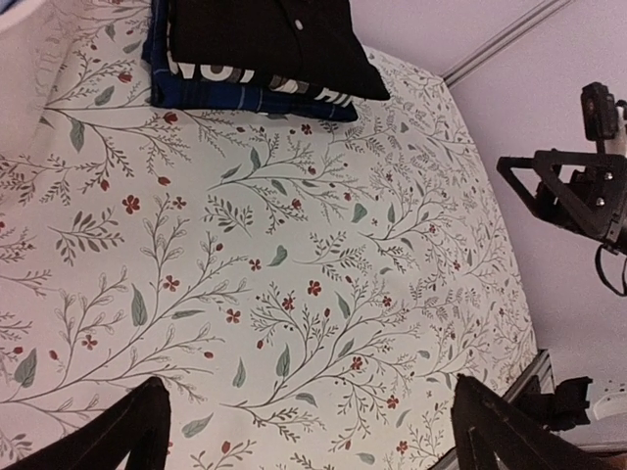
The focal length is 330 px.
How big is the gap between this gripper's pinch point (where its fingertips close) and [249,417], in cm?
21.0

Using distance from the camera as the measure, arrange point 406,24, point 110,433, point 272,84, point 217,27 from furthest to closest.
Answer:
point 406,24 → point 272,84 → point 217,27 → point 110,433

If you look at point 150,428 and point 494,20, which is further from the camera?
point 494,20

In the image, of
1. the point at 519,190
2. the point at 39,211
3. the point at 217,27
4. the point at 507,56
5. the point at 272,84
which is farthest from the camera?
the point at 507,56

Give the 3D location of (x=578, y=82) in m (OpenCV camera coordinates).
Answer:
(0.583, -0.321, 0.515)

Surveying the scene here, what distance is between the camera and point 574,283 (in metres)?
0.571

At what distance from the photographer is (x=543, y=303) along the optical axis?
0.633 m

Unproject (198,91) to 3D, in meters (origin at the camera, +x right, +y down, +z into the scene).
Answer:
(-0.115, -0.143, 0.310)

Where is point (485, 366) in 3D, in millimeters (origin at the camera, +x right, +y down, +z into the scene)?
(288, 224, 468)

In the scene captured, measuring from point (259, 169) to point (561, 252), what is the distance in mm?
666

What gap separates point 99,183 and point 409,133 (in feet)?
1.584

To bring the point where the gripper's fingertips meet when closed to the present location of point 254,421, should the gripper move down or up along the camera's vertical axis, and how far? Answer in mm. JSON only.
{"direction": "down", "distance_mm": 118}

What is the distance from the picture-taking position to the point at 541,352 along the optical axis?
622 millimetres

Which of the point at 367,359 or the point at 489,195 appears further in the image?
the point at 489,195

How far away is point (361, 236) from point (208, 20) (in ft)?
0.958

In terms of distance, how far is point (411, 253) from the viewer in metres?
0.445

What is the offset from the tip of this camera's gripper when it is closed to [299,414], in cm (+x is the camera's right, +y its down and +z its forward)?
(-1.1, 12.4, 19.3)

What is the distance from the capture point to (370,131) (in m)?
0.486

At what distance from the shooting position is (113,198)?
10.18 inches

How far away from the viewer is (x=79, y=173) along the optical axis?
24.6 cm

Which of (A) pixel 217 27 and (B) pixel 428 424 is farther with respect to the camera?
(B) pixel 428 424

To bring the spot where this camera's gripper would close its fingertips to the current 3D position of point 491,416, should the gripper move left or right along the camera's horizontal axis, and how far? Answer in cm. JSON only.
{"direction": "right", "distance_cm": 4.6}

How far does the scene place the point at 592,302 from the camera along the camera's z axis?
53.8 cm

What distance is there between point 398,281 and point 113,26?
1.577 ft

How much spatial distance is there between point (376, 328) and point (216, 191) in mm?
233

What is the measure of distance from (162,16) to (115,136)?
6.06 inches

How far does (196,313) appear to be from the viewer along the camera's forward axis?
26.9 centimetres
